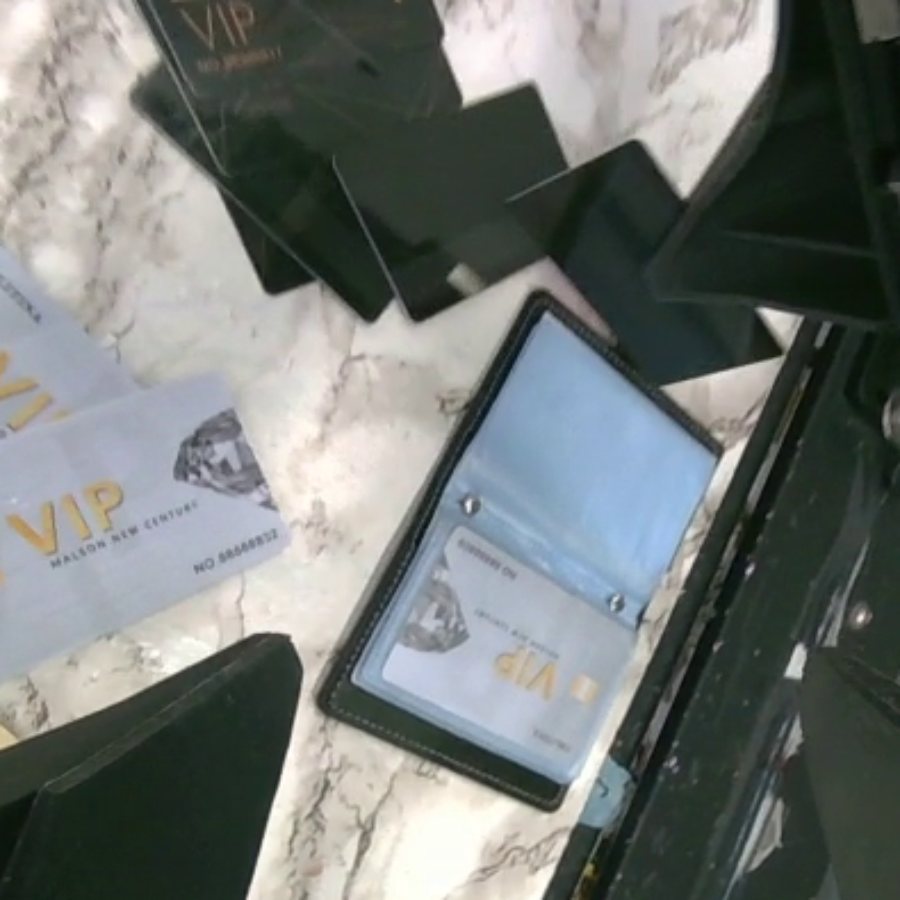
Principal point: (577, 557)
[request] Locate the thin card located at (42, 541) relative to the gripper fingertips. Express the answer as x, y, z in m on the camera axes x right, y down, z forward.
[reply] (-0.129, -0.023, 0.074)
